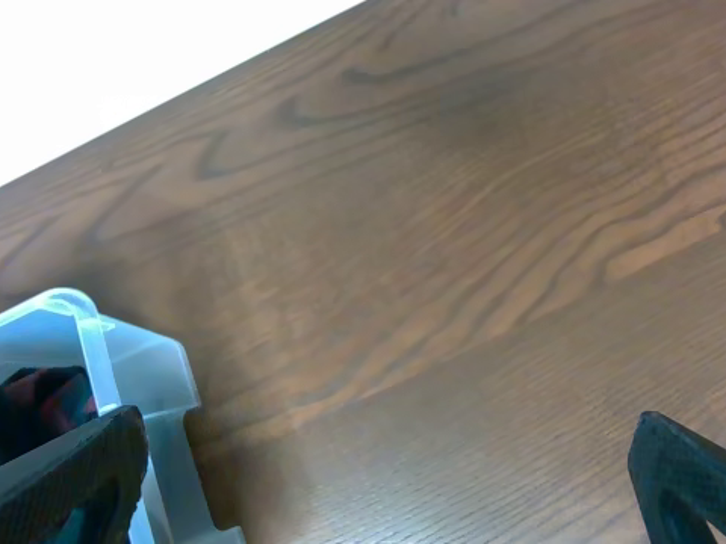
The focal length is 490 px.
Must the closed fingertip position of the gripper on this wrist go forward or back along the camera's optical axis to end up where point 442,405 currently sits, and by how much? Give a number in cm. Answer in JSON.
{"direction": "forward", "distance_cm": 29.5}

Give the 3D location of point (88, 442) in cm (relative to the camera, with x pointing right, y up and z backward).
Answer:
(-4.3, -2.7, -7.8)

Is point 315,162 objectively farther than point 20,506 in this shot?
Yes

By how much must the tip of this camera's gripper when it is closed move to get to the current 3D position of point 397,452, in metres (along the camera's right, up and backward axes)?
(0.023, -0.109, -0.295)

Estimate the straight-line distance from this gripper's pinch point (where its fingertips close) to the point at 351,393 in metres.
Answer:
0.319

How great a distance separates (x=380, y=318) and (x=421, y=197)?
0.112 m

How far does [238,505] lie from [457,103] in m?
0.395

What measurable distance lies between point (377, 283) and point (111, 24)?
0.304 m

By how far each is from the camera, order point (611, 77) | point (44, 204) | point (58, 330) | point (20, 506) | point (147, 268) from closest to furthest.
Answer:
point (20, 506) < point (58, 330) < point (611, 77) < point (147, 268) < point (44, 204)

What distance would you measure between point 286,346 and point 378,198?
0.501 ft

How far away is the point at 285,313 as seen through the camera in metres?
0.433

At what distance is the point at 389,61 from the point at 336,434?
34.3cm

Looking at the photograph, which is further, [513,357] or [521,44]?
[521,44]

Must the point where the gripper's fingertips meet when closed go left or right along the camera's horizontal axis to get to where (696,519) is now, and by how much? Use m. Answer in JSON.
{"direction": "right", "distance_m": 0.052}

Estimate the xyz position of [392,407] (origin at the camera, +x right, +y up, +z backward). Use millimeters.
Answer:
(25, -110, -398)

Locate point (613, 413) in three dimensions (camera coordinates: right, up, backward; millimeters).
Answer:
(191, -108, -363)

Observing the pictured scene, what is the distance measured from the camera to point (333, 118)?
0.464 meters

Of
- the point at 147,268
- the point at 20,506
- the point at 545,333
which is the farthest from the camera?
the point at 147,268

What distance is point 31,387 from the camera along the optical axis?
36.2cm

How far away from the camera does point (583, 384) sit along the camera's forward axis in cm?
37.2

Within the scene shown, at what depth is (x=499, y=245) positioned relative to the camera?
1.336ft

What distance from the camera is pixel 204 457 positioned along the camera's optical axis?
422mm

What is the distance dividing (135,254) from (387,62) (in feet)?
0.991

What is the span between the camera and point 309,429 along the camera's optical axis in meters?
0.407

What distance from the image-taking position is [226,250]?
45.8 centimetres

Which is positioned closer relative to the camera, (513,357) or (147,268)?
(513,357)

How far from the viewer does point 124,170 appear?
0.500 meters
